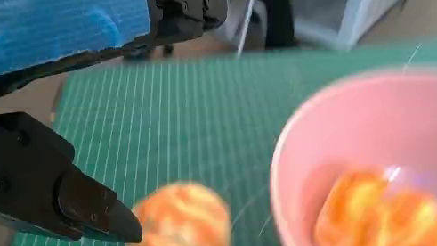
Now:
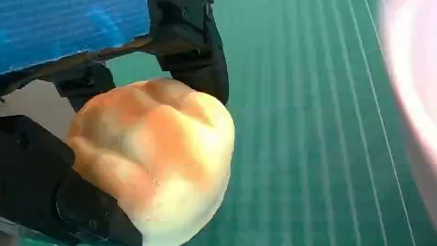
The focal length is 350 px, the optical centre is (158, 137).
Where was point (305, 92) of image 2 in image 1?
[212, 139]
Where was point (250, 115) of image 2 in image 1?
[175, 156]
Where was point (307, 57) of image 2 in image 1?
[212, 111]
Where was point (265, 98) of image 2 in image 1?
[185, 143]
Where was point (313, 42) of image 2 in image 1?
[216, 98]
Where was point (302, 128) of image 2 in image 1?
[211, 168]
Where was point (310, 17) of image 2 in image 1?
[213, 77]
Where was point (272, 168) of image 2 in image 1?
hidden
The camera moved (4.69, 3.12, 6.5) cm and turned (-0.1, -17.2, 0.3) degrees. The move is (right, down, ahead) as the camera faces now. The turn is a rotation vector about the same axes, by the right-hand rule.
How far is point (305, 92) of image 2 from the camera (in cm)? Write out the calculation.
In image 1: (212, 139)
Lens distortion: small
Corrected for the turn = (212, 139) rotated by (0.1, 17.2, -0.3) degrees = (328, 138)
Parallax in y = 138 - 92 = 46 px
Pixels from centre = 138 - 137 = 1 px
Depth = (focal length * move down - pixels from centre * move ahead) / parallax = (350 * 3.12 - 1 * 6.5) / 46 = (1092 - 6.5) / 46 = 1085.5 / 46 = 23.6 cm
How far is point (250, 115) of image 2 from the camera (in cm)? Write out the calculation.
In image 1: (175, 156)
Lens distortion: small
Corrected for the turn = (175, 156) rotated by (0.1, 17.2, -0.3) degrees = (285, 156)
Parallax in y = 156 - 115 = 41 px
Pixels from centre = 156 - 137 = 19 px
Depth = (focal length * move down - pixels from centre * move ahead) / parallax = (350 * 3.12 - 19 * 6.5) / 41 = (1092 - 123.5) / 41 = 968.5 / 41 = 23.6 cm
